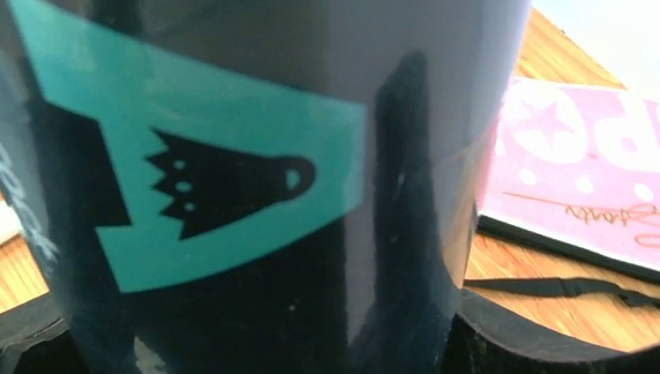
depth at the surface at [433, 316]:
7.6 cm
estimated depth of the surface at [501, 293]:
43.2 cm
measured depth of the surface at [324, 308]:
6.0 cm
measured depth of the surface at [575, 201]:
49.4 cm
